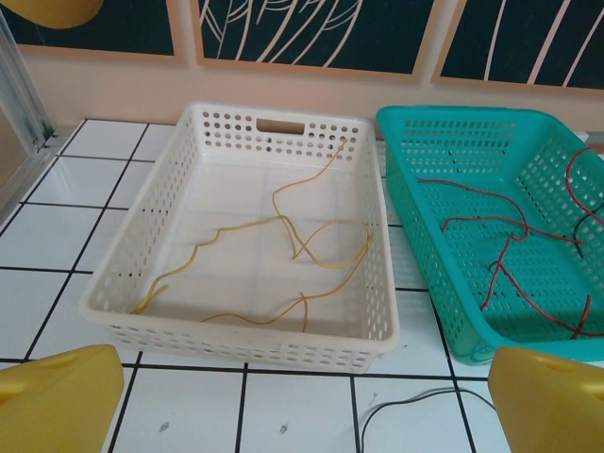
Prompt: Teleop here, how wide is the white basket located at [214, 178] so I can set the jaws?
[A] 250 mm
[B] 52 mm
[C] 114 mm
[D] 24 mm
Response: [A]

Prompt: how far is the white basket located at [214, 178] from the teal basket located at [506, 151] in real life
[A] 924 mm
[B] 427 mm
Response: [B]

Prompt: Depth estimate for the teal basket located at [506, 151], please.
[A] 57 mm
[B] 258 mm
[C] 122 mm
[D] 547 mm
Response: [D]

